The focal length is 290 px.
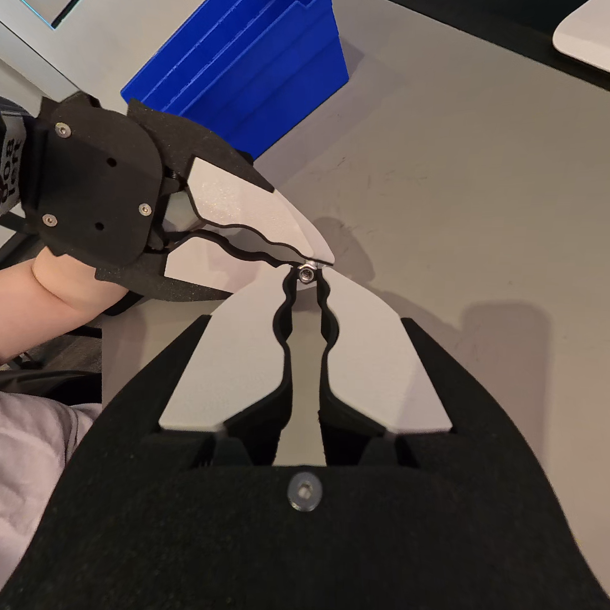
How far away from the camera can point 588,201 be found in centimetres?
19.0

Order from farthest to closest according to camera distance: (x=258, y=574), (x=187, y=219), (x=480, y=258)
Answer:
1. (x=480, y=258)
2. (x=187, y=219)
3. (x=258, y=574)

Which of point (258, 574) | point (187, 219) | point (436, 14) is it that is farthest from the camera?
point (436, 14)

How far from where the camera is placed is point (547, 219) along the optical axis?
19.8 centimetres

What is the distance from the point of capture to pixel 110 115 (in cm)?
12.0

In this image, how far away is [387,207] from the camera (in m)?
0.26

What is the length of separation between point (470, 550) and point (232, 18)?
578 millimetres

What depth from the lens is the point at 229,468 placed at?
2.10 inches

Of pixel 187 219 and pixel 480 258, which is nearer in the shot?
pixel 187 219

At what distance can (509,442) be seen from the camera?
62 mm

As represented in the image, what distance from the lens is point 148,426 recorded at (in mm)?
64

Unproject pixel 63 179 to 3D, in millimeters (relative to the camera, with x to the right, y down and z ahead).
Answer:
(-108, -57, 127)

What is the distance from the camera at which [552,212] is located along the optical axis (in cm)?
19.8

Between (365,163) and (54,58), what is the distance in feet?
9.10

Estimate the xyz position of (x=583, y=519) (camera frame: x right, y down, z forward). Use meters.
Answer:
(0.142, 0.109, 0.151)

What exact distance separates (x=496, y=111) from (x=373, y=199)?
124mm

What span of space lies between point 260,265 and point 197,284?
0.118 ft

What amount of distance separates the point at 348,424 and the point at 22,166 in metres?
0.16

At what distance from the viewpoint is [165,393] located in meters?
0.07

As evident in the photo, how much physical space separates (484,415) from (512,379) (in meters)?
0.15

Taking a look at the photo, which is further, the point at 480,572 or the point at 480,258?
the point at 480,258

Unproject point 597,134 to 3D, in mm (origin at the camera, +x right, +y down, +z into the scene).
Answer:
(210, -123, 198)

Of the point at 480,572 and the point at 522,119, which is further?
the point at 522,119
